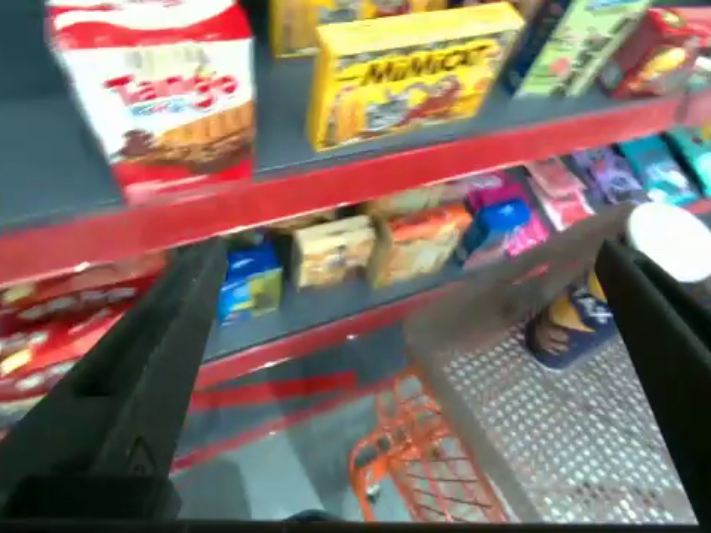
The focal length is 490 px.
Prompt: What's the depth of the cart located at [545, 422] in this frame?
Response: About 50.8 centimetres.

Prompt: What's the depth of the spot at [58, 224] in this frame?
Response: About 35.6 centimetres.

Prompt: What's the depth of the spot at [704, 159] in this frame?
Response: About 114.6 centimetres.

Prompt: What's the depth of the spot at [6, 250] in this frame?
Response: About 35.1 centimetres.

